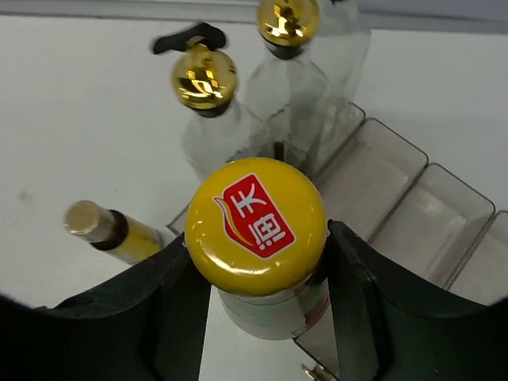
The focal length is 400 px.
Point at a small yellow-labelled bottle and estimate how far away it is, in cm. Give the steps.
Position in the image: (109, 230)
Edge pixels: (108, 254), (123, 215)
Span in the image = √((123 - 108)² + (254 - 215)²) = 42 px
True span ≈ 3.5 cm
Depth = focal length · true span / span in the image = 400 · 3.5 / 42 = 33.3 cm
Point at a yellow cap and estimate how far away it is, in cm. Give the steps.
Position in the image: (256, 228)
Edge pixels: (186, 226), (325, 226)
Span in the image = 325 - 186 = 139 px
True span ≈ 3.2 cm
Depth = focal length · true span / span in the image = 400 · 3.2 / 139 = 9.2 cm
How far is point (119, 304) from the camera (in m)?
0.071
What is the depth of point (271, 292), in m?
0.088
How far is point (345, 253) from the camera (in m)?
0.106
